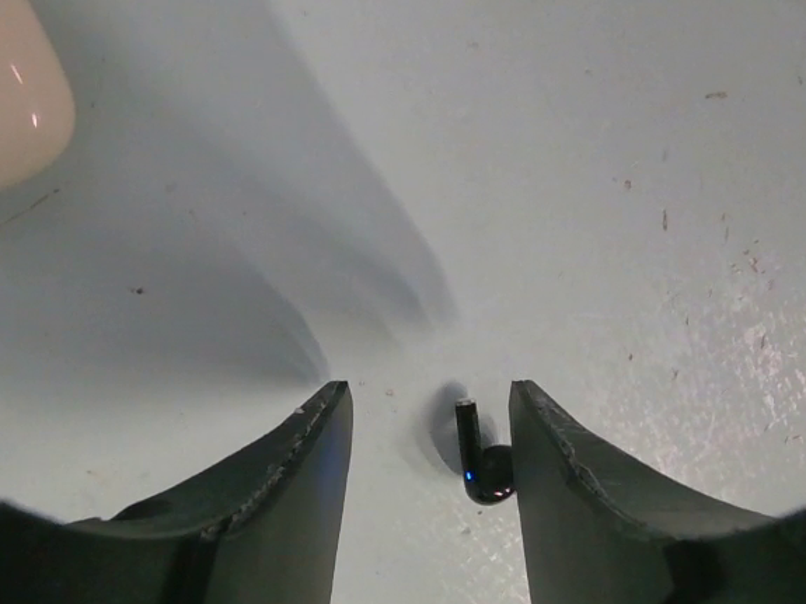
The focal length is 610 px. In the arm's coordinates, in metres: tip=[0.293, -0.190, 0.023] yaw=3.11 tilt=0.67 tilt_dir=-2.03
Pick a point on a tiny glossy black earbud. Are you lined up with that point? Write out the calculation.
Tiny glossy black earbud: at (487, 463)
Going straight down, the gripper lands at: (411, 376)
Gap right in the picture ≈ 0.022 m
Gap up in the picture ≈ -0.029 m
Picture right, in the arm's axes = (cos(yaw), sin(yaw)) = (cos(3.11), sin(3.11)) = (-1.000, 0.032)
Picture up, in the arm's axes = (-sin(yaw), cos(yaw)) = (-0.032, -1.000)
Move = gap right × picture right + gap up × picture up = 0.022 × (-1.000, 0.032) + (-0.029) × (-0.032, -1.000) = (-0.021, 0.030) m
New position = tip + move = (0.293, -0.190) + (-0.021, 0.030) = (0.272, -0.160) m
Length of the move = √((-0.021)² + 0.030²) = 0.037 m
Lined up (within 0.02 m)? 0.037 ≥ 0.02, so no
